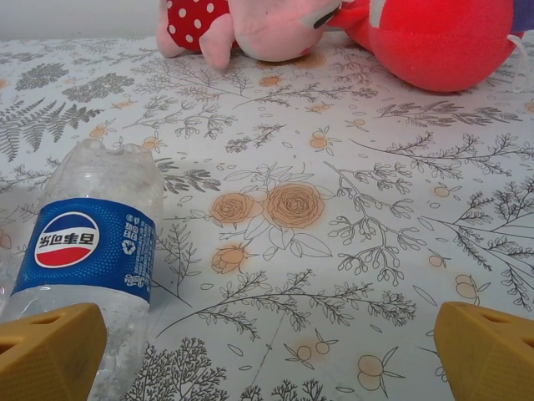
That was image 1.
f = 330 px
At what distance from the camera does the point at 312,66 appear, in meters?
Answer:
The camera is separated from the point at 312,66 by 0.337 meters.
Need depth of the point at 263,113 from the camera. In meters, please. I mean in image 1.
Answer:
The picture puts the point at 263,113 at a depth of 0.289 meters.
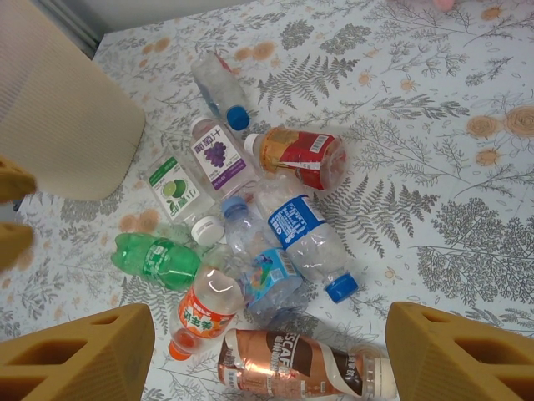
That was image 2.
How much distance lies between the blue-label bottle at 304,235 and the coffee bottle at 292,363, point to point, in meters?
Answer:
From the blue-label bottle at 304,235 to the coffee bottle at 292,363 it is 0.122 meters.
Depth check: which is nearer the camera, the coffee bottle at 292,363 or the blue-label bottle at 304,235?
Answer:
Out of the coffee bottle at 292,363 and the blue-label bottle at 304,235, closest to the camera is the coffee bottle.
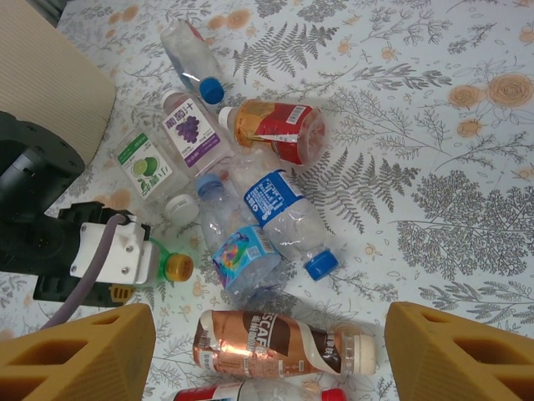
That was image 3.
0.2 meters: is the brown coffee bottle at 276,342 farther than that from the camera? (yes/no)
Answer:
yes
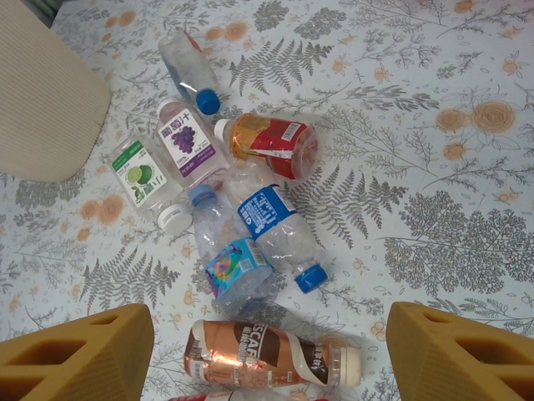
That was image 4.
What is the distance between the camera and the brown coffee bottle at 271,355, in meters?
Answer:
The estimated depth of the brown coffee bottle at 271,355 from the camera is 0.296 meters.
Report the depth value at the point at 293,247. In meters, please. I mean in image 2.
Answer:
The point at 293,247 has a depth from the camera of 0.344 meters.
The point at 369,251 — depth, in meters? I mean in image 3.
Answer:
The camera is separated from the point at 369,251 by 0.334 meters.
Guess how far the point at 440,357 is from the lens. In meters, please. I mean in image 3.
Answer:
The camera's distance to the point at 440,357 comes out to 0.066 meters.
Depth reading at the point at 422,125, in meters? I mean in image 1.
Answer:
Seen from the camera, the point at 422,125 lies at a depth of 0.261 meters.
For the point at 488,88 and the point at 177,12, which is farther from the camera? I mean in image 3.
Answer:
Between the point at 488,88 and the point at 177,12, the more distant from the lens is the point at 177,12.
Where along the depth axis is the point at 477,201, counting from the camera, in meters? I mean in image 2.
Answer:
Looking through the camera, the point at 477,201 is about 0.335 meters away.
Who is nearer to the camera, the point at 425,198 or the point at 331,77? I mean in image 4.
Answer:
Of the point at 425,198 and the point at 331,77, the shallower in depth is the point at 425,198.
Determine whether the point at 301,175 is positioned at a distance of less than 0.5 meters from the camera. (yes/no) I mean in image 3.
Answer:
yes
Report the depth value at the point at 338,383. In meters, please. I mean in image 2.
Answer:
The distance from the camera to the point at 338,383 is 0.291 meters.
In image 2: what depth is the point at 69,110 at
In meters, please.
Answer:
As far as I can tell, the point at 69,110 is 0.464 meters from the camera.
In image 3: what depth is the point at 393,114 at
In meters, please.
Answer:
The point at 393,114 lies at roughly 0.370 meters from the camera.
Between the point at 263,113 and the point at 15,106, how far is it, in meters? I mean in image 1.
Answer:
The segment joining the point at 15,106 and the point at 263,113 has a length of 0.261 meters.
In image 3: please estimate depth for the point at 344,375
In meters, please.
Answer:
The depth of the point at 344,375 is 0.305 meters.
